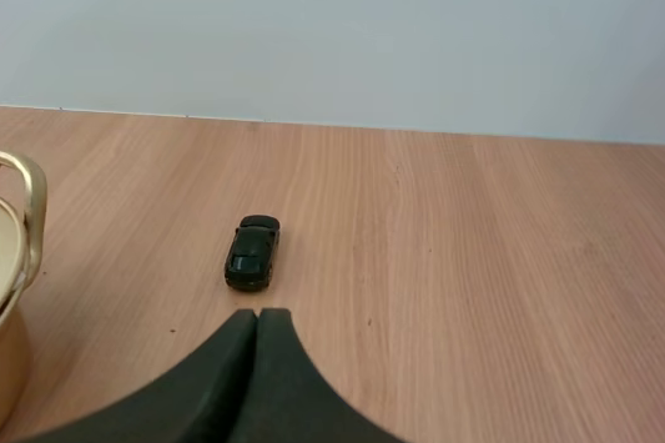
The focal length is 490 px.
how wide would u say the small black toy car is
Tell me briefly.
About 27 millimetres, judging by the image.
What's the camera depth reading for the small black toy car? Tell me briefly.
Close to 291 millimetres.
